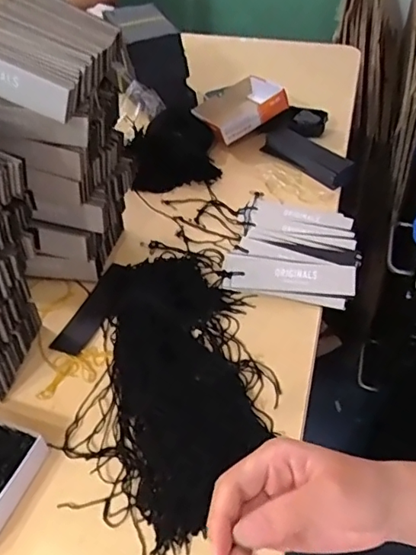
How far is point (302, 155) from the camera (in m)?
0.69
